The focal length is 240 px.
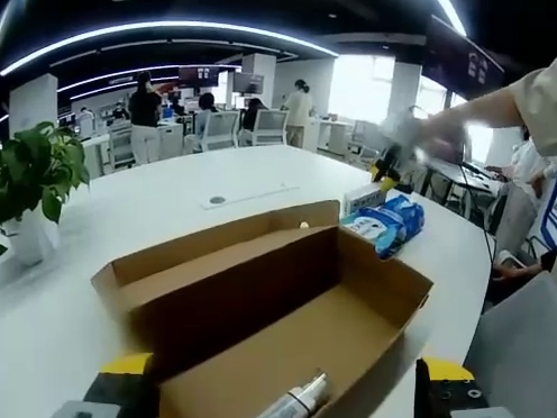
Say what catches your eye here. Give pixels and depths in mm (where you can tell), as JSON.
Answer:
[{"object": "open cardboard shoe box", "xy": [289, 306], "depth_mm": 289}, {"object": "grey chair", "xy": [524, 350]}, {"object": "potted plant", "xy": [19, 182]}]

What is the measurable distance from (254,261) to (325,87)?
18.161 feet

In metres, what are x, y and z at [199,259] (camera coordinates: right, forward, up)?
(-0.121, 0.339, -0.073)

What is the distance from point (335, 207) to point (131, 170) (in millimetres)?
882

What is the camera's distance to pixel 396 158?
0.47 metres

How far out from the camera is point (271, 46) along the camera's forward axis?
4.62 m

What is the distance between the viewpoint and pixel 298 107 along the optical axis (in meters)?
3.39

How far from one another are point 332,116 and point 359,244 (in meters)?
4.87

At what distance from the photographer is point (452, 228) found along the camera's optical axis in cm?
57.2

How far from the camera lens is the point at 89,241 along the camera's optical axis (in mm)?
394

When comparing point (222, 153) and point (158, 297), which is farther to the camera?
point (222, 153)

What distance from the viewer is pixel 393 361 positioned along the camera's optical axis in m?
0.21

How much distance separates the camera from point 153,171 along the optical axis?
0.82 metres

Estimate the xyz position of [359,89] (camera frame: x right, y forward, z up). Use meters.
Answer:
(1.638, 4.321, 2.582)

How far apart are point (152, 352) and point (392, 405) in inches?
10.13

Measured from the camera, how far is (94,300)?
0.850 feet

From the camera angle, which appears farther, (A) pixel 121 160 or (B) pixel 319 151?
(B) pixel 319 151

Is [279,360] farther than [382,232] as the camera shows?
No
